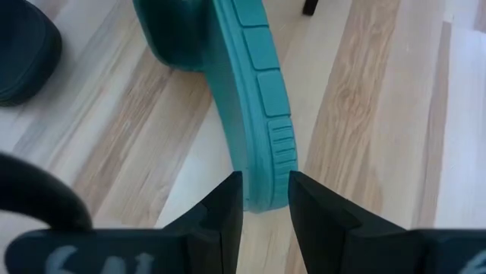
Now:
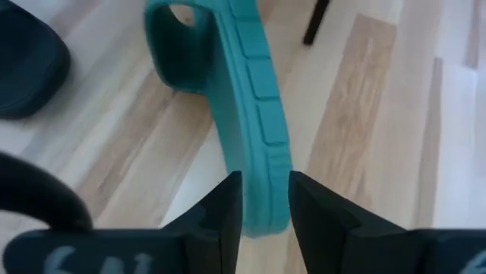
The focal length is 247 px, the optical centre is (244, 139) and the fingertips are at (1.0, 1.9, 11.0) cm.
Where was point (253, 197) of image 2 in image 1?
[254, 170]
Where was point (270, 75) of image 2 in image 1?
[269, 45]
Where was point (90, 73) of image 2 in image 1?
[84, 54]
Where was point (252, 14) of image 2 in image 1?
out of view
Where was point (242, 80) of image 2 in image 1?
[239, 51]
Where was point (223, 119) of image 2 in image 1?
[222, 96]
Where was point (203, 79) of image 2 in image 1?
[199, 55]
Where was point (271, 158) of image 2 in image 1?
[273, 131]
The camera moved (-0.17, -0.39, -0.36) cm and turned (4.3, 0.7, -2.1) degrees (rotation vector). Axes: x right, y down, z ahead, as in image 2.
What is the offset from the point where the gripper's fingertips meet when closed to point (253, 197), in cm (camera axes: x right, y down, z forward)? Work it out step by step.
In image 1: (254, 170)
Lens distortion: small
Without the rotation = (254, 170) rotated by (-4.3, -0.7, 2.1) degrees = (250, 189)
Disparity in y = 189 − 197 = -8 px, too small to triangulate
Depth by eye ≈ 12.6 cm
Right of the camera = (x − centre x) × depth / focal length = (253 − 244) × 12.6 / 247 = 0.5 cm
Down from the camera = (y − centre y) × depth / focal length = (197 − 139) × 12.6 / 247 = 3.0 cm
Offset = (right, down, depth) − fingertips = (0.5, 3.0, 12.6) − (1.0, 1.9, 11.0) = (-0.5, 1.1, 1.6) cm
Between the fingers? maybe
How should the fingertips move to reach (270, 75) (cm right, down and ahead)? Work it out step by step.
In image 1: (269, 45)
Lens distortion: small
Without the rotation = (269, 45) rotated by (-4.3, -0.7, 2.1) degrees = (268, 67)
Disparity in y = 67 − 75 = -8 px, too small to triangulate
Depth by eye ≈ 13.7 cm
Right of the camera = (x − centre x) × depth / focal length = (270 − 244) × 13.7 / 247 = 1.4 cm
Down from the camera = (y − centre y) × depth / focal length = (75 − 139) × 13.7 / 247 = -3.5 cm
Offset = (right, down, depth) − fingertips = (1.4, -3.5, 13.7) − (1.0, 1.9, 11.0) = (0.4, -5.4, 2.7) cm
Between the fingers? no
